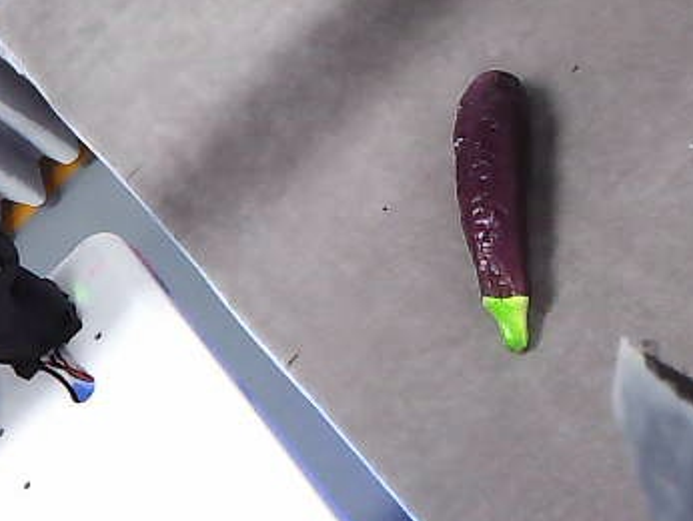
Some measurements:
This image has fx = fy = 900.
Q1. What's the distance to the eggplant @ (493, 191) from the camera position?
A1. 49.5 centimetres

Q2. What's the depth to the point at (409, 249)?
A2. 54.5 centimetres

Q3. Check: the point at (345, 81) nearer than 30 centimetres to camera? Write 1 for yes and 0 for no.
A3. 0

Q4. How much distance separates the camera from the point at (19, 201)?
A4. 183.2 centimetres

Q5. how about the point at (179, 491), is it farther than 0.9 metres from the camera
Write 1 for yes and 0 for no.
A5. 0

